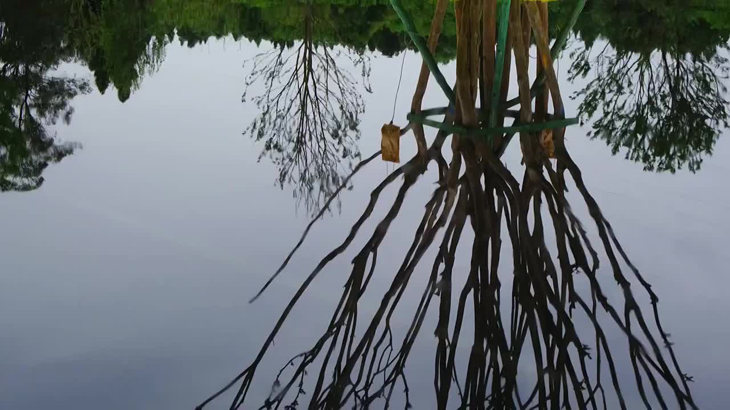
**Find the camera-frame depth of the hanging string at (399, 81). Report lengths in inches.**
I'd estimate 99.5 in.

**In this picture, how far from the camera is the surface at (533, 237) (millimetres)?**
Estimated at 1666 mm.

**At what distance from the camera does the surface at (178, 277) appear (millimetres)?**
Somewhere near 2131 mm.

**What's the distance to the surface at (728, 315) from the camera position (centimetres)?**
Roughly 202.0 cm.

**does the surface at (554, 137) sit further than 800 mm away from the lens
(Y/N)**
Y

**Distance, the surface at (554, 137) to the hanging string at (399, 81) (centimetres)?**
They're about 73.4 cm apart.

